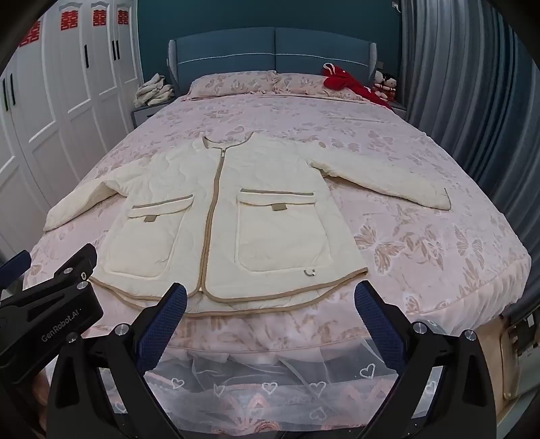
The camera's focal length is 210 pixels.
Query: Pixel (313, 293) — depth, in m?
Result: 0.298 meters.
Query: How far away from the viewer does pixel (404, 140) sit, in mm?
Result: 768 millimeters.
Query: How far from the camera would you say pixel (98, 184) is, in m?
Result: 0.469 meters.
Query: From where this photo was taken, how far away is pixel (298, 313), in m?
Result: 0.283 meters.
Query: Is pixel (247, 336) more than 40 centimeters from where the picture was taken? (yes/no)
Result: No.
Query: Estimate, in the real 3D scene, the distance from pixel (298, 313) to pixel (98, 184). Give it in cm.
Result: 65.5 centimeters.
